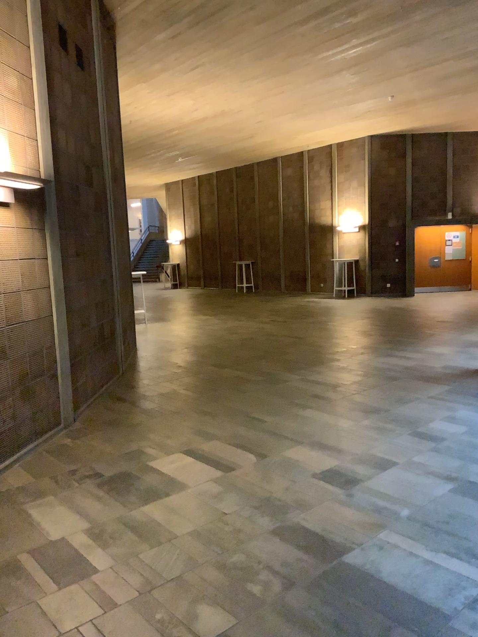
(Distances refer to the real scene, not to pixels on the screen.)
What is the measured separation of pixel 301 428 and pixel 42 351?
2313 millimetres

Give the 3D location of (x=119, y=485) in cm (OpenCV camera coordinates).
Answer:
(-81, 118, 360)

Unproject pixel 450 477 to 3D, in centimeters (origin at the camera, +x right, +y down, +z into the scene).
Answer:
(141, 110, 351)

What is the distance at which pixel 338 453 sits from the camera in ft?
13.2

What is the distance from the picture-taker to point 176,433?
4.60m

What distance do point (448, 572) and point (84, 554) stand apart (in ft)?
5.98

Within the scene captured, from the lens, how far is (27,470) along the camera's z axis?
3906 millimetres

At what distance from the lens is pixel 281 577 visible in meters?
2.53

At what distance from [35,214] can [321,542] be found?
11.0ft

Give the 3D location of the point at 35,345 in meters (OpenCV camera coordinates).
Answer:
(-1.68, 0.28, 4.38)

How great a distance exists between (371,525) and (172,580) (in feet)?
3.76

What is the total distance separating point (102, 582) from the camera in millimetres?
2539

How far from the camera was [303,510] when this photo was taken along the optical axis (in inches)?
125

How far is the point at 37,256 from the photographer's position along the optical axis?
443 cm

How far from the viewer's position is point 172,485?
3580 mm

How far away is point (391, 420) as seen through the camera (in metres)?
4.65
